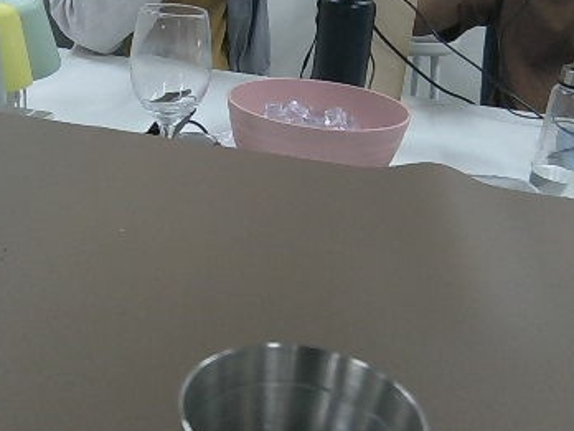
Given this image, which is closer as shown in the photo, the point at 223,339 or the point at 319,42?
the point at 223,339

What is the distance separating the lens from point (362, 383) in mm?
166

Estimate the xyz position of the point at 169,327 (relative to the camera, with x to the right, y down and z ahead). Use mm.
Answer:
(-58, 55, 377)

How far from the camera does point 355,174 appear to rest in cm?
60.6

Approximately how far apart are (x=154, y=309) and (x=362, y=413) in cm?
24.0

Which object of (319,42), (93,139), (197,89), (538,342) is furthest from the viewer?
(319,42)

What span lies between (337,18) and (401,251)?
533 mm

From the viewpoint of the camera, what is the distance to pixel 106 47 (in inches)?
51.26

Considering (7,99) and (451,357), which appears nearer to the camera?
(451,357)

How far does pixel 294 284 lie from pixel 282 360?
264 mm

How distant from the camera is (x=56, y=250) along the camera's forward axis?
0.435m

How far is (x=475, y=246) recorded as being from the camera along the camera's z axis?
0.507m

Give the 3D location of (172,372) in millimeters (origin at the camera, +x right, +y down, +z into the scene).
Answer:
(-52, 71, 345)

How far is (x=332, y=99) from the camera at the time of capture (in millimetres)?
888

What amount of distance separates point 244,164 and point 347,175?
0.080 meters

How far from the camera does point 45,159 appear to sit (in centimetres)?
56.1

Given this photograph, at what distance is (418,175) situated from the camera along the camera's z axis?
0.614m

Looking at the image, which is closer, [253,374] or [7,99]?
[253,374]

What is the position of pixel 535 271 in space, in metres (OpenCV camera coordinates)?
(0.153, 0.034, 0.484)

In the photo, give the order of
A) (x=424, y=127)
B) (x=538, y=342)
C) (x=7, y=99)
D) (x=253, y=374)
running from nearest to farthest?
(x=253, y=374), (x=538, y=342), (x=7, y=99), (x=424, y=127)

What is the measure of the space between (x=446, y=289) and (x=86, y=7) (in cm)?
97.5

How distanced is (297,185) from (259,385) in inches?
15.98

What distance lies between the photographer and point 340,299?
0.423 m
